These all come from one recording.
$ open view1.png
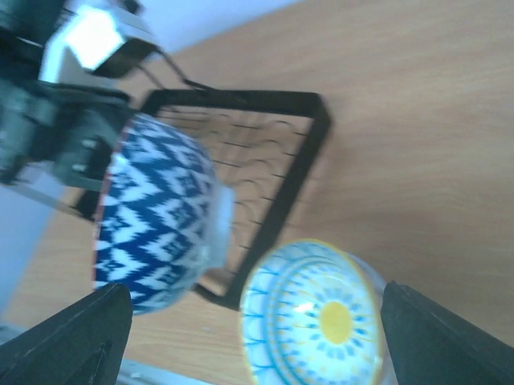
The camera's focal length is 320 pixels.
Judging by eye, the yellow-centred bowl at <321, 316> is 0.258 meters from the camera.
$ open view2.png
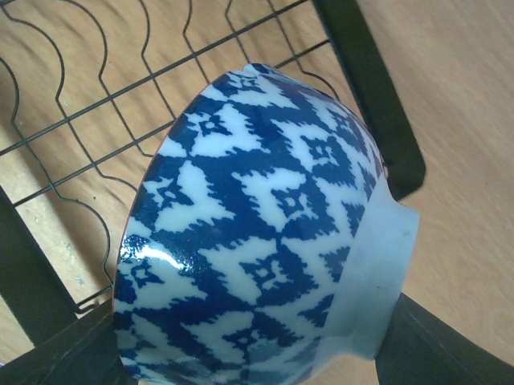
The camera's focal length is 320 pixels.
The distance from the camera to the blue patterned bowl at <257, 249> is 0.064 meters.
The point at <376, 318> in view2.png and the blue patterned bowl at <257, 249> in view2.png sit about 0.038 meters from each other.
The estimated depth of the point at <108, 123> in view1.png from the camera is 0.218 meters.
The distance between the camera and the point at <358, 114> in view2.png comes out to 0.260 meters.
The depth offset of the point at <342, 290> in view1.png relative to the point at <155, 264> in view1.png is 0.109 meters.
